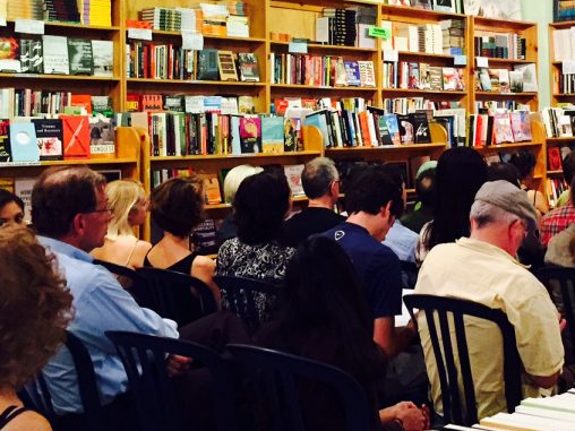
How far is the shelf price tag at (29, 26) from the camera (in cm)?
585.5
